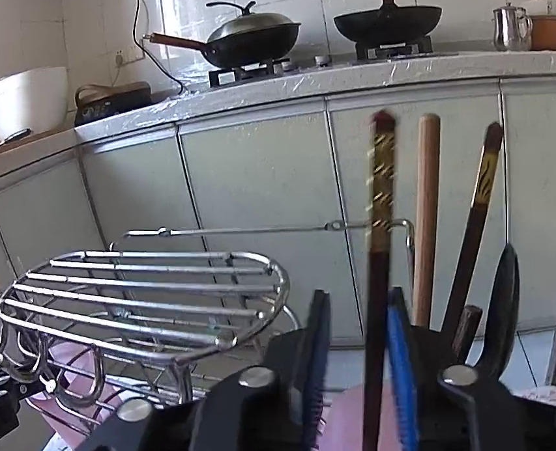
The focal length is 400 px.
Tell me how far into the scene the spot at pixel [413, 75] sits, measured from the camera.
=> 771 mm
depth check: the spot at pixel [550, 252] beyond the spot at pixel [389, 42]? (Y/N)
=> N
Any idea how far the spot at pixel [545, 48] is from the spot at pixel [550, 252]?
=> 592 mm
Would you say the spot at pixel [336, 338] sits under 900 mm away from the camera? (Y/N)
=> N
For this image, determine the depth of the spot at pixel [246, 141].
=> 949 mm
